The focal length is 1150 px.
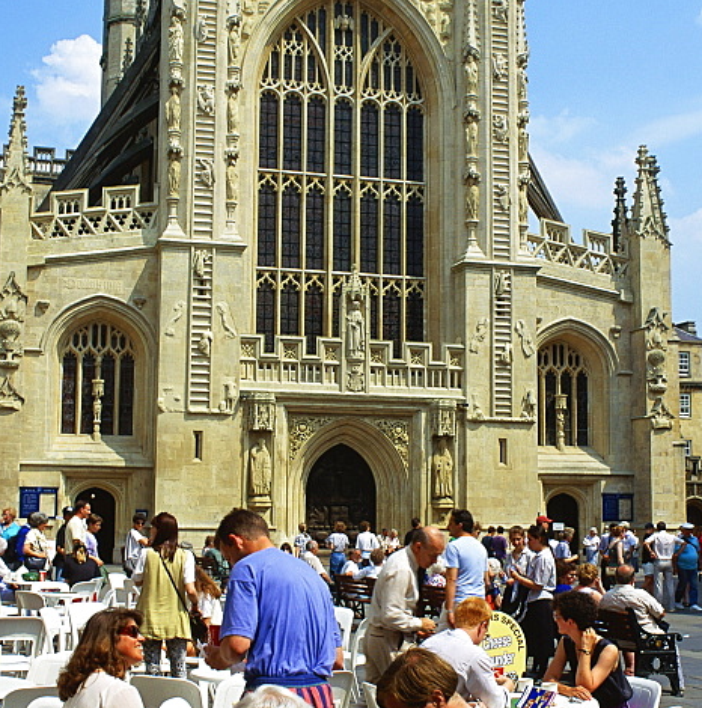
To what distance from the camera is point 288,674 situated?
529cm

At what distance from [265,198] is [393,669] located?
26770 millimetres

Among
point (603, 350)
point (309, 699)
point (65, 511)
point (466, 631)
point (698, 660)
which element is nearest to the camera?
point (309, 699)

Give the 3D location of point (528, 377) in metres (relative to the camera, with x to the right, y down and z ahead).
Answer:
(4.47, 0.60, 29.66)

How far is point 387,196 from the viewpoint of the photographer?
102 ft

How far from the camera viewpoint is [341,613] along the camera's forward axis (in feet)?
31.7

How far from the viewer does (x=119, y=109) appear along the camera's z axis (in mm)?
37537

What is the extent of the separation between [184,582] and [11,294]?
61.1 feet

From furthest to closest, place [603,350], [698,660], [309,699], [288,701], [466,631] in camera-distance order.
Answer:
[603,350], [698,660], [466,631], [309,699], [288,701]

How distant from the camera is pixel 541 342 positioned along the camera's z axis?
30762 millimetres

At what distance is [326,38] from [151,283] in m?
8.46

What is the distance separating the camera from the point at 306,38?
3061 cm

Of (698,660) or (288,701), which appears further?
(698,660)

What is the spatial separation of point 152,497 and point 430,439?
697 centimetres

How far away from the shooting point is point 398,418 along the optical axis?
28.7 m

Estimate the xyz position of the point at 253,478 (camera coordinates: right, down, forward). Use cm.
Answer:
(-230, 292, 2690)

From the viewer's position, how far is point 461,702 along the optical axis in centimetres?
372

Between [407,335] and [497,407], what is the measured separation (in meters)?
3.19

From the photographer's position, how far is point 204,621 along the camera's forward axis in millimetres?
10321

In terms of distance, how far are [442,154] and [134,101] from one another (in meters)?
10.7

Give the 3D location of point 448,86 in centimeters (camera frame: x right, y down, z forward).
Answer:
(253, -706, 3090)

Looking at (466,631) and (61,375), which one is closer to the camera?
(466,631)

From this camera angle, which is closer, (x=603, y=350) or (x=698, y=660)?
(x=698, y=660)
